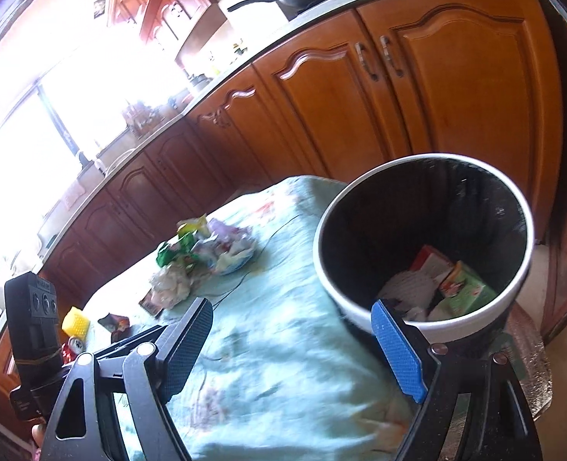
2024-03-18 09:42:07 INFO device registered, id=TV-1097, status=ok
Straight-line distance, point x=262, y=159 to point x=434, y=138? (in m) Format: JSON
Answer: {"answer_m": 0.847}
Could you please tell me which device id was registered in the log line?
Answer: The registered device id is TV-1097.
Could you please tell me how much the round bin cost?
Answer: I can't tell from the photo.
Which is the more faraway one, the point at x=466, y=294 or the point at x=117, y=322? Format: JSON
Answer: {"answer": "point at x=117, y=322"}
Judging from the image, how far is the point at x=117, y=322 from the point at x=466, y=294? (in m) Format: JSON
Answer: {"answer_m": 0.503}
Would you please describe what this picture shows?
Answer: A black gripper is over a table covered with a light blue patterned cloth, with crumpled items on the left, a round dark bin with a pale rim holding a few items on the right, and wooden cabinets behind.
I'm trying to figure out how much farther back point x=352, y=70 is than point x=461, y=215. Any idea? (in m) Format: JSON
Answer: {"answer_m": 0.293}
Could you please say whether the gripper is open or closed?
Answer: The gripper is open.
